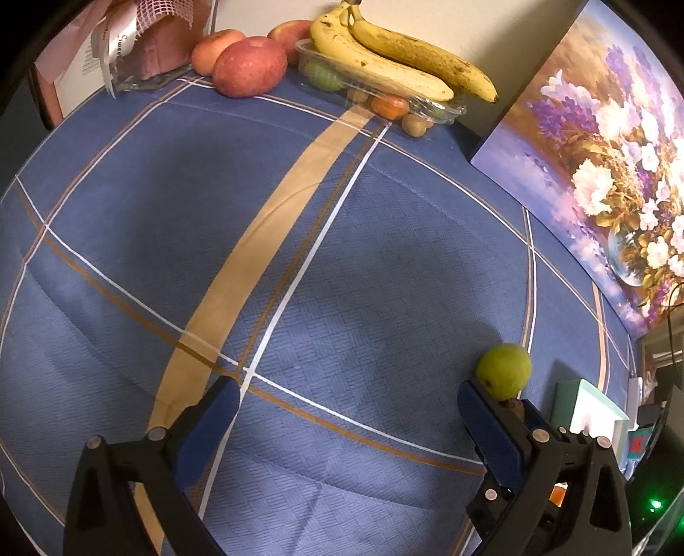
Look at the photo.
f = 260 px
camera range to the spot at x=430, y=489 (cm) = 13.7
nearest pick (the spot at x=460, y=164, the spot at x=410, y=96) = spot at x=410, y=96
nearer to lens (the spot at x=370, y=304 / the spot at x=390, y=107) = spot at x=370, y=304
range to the spot at x=540, y=143 (cm) = 19.2
the spot at x=370, y=304 distance from the spot at x=231, y=104 (cm) = 23.3
measured distance the spot at x=430, y=489 to the spot at x=540, y=143 (cm) = 34.7
straight-line distance the spot at x=460, y=164 to the spot at x=410, y=96 (cm) = 9.5
camera range to the spot at x=231, y=104 (cm) = 18.5
